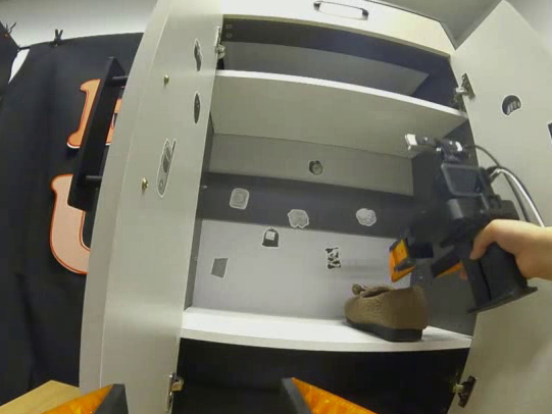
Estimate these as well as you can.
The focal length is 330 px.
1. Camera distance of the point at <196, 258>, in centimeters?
68.9 centimeters
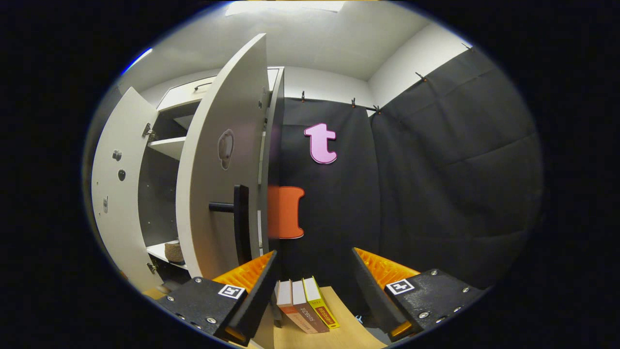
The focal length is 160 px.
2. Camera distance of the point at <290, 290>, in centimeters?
39.5 centimeters
